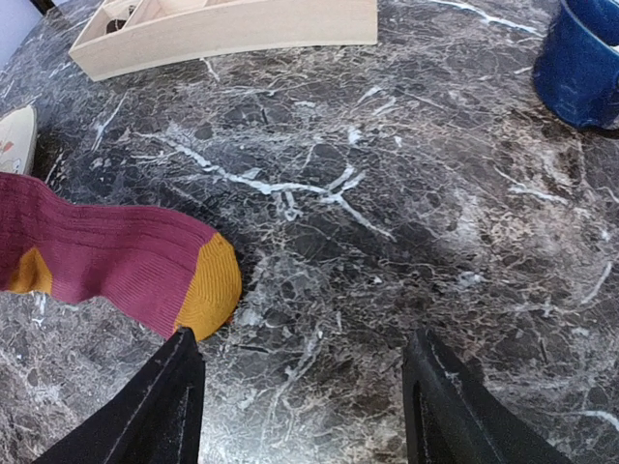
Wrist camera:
If every pixel's x were replaced by width minus x, which side would the round beige plate located at (24, 120) land on, left or right?
=> right
Is it true that the sock located at (164, 266) is anywhere but the right half of the image?
=> yes
